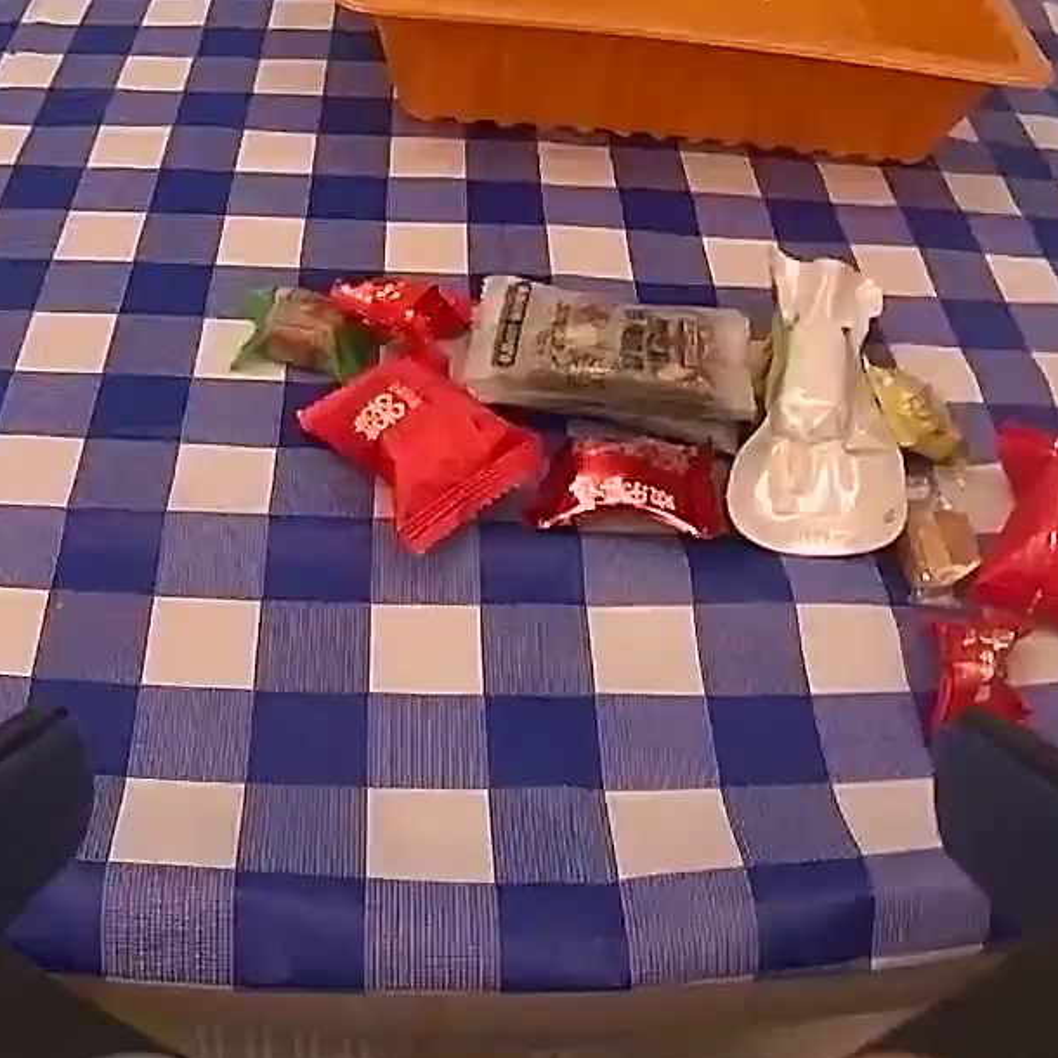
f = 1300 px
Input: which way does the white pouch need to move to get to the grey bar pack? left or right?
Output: left
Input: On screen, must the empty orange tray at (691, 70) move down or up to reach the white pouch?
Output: down
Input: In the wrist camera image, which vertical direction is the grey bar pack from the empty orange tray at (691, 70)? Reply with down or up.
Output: down
